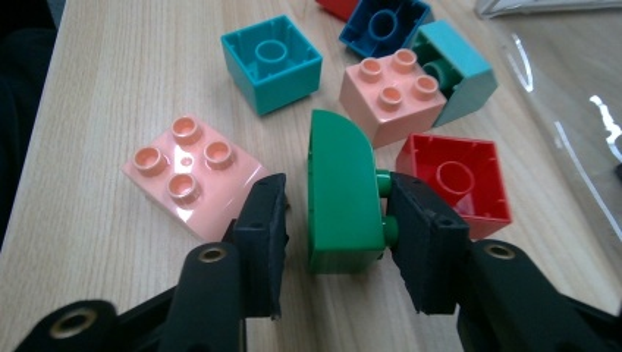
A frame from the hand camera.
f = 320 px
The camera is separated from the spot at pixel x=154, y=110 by 14 cm.
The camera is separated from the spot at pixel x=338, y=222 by 8 cm.
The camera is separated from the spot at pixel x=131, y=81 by 15 cm.
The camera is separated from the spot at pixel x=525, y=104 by 16 cm.
